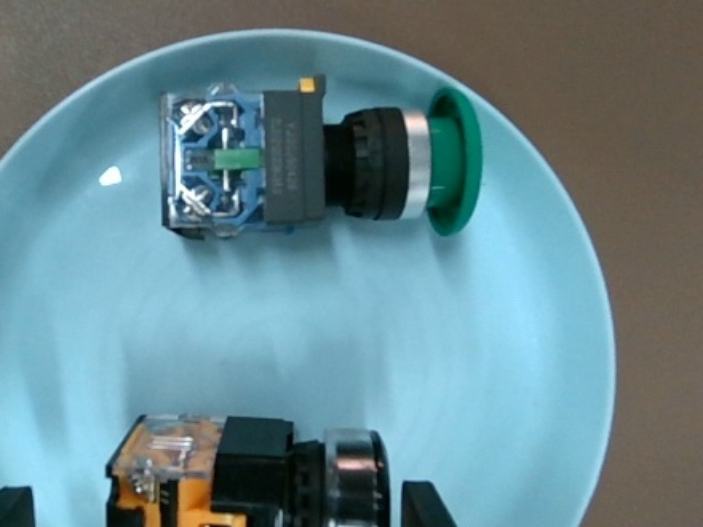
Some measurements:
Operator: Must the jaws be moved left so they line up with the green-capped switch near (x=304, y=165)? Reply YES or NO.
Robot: NO.
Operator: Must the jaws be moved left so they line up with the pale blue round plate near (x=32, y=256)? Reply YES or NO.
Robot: YES.
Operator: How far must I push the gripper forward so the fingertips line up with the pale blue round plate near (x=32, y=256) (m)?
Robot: Close to 0.011 metres.
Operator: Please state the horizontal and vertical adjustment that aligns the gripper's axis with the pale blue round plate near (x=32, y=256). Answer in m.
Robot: It's 0.052 metres left and 0.063 metres up in the gripper's frame.
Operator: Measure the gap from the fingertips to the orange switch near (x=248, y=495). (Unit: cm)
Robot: approx 2.2 centimetres
